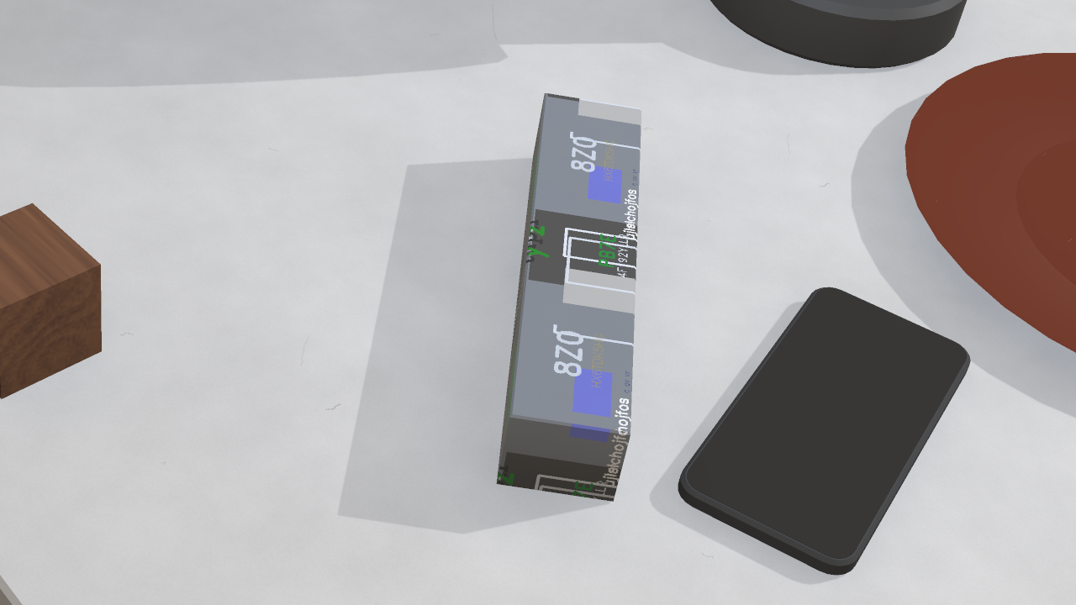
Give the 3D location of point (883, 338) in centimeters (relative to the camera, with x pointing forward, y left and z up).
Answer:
(73.9, -14.1, -1.5)

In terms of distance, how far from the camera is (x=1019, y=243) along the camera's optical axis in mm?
805

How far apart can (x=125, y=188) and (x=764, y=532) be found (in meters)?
0.30

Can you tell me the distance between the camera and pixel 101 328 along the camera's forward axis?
0.67 meters

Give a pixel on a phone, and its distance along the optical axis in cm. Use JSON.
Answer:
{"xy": [825, 430], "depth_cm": 69.3}

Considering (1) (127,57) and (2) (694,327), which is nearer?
(2) (694,327)

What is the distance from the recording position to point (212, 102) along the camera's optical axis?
806 millimetres

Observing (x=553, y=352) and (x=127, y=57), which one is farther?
(x=127, y=57)

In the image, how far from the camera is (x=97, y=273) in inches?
25.66

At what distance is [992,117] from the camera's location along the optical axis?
87.2 centimetres

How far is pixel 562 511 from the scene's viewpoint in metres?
0.65

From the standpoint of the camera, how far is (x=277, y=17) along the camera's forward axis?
2.840ft

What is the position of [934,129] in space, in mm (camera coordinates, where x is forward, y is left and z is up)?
(851, -186, 81)

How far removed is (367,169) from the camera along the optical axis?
0.79 meters

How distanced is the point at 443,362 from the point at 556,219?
74 millimetres

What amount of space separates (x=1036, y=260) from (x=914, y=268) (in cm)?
5.6

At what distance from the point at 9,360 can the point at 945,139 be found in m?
0.44
